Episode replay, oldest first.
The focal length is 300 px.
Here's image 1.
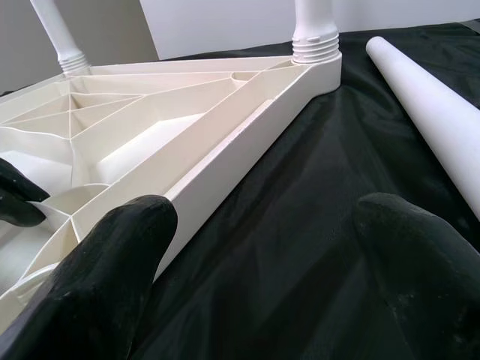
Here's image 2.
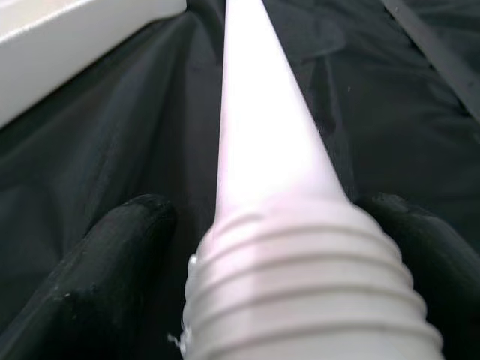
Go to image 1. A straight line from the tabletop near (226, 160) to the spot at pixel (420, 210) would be 13 centimetres long.
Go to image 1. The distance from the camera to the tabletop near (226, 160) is 19 centimetres.
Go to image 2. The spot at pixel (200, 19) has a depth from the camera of 24 centimetres.
